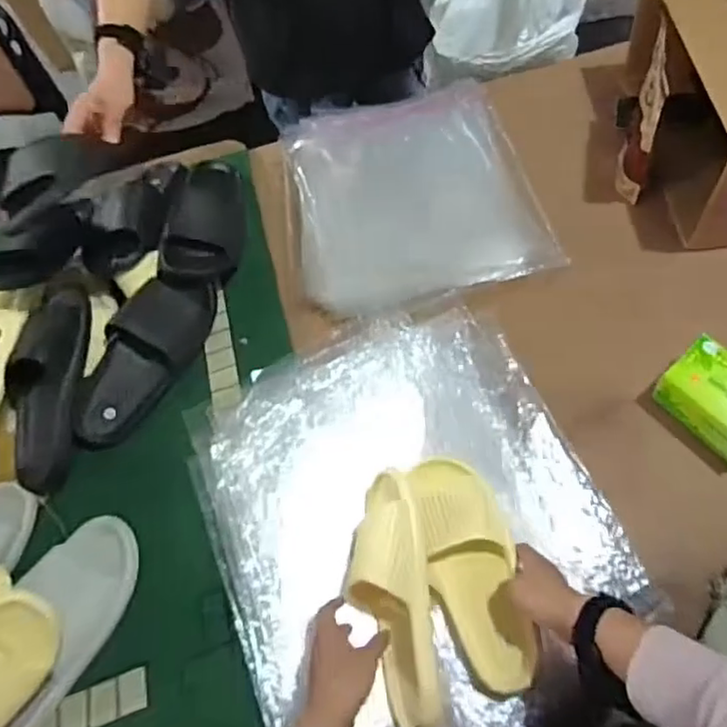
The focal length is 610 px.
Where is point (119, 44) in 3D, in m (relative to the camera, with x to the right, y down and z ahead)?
(-0.318, -0.429, 0.830)

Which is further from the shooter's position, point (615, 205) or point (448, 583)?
point (615, 205)

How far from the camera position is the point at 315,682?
618mm

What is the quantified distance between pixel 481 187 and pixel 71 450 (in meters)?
0.650

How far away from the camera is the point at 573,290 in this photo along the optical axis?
100.8 centimetres

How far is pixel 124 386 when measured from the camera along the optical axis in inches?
34.78

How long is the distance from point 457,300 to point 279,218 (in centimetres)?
32.3

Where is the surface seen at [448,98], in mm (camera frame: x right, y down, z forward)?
(145, -455, 984)

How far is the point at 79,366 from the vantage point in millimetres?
884

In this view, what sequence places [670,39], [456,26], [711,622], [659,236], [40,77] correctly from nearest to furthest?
[711,622], [670,39], [659,236], [456,26], [40,77]

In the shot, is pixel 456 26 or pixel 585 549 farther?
pixel 456 26

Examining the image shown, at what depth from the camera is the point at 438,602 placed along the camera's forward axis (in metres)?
0.692

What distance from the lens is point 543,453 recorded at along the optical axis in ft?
2.420

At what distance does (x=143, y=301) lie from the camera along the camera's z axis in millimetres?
875

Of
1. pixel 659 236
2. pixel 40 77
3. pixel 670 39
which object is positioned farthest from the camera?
pixel 40 77

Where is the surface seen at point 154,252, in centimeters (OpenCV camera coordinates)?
(-28.2, -16.4, 91.3)

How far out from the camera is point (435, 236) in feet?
2.942

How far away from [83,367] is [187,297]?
15.1 centimetres

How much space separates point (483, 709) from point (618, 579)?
19.0 centimetres

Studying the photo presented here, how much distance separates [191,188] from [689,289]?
0.781 metres

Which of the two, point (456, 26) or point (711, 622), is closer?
point (711, 622)

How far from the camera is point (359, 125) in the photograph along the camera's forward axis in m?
1.000

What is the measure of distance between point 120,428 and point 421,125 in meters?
0.622
